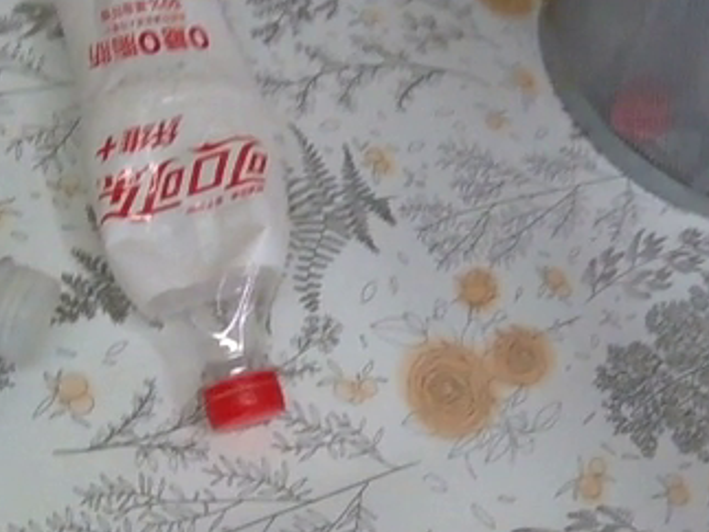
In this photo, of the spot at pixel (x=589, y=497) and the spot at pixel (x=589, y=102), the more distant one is the spot at pixel (x=589, y=102).
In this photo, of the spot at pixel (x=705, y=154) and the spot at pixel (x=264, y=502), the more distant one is the spot at pixel (x=705, y=154).
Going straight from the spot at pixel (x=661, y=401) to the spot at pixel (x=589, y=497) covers 7.0 cm.
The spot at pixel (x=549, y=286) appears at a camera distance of 42.4 cm.
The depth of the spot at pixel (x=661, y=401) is 40.8 cm.
